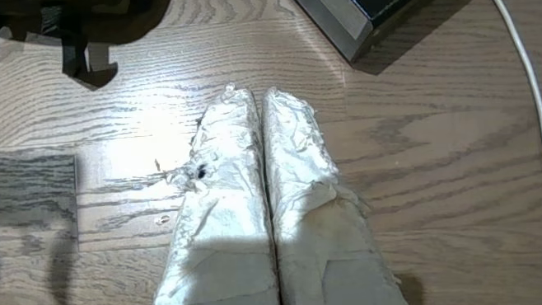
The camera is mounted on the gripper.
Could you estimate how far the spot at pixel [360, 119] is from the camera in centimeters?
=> 63.2 centimetres.
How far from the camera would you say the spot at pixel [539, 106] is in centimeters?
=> 63.8 centimetres.
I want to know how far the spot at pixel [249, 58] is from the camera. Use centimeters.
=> 63.6 centimetres.
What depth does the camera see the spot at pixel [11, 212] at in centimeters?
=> 60.3 centimetres.
